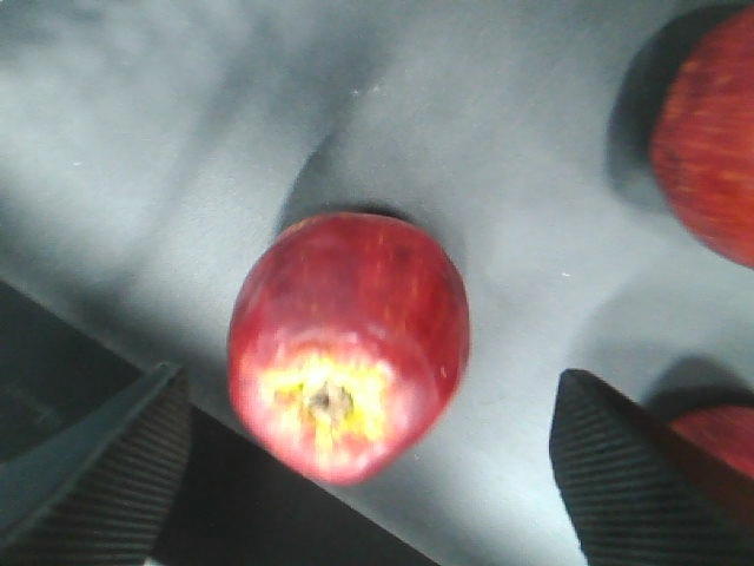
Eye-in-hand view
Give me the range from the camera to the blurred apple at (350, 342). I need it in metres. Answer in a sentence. From the lens, the blurred apple at (350, 342) is about 0.155 metres away.
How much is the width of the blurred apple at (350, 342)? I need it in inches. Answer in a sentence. From the image, the width of the blurred apple at (350, 342) is estimated at 2.8 inches.
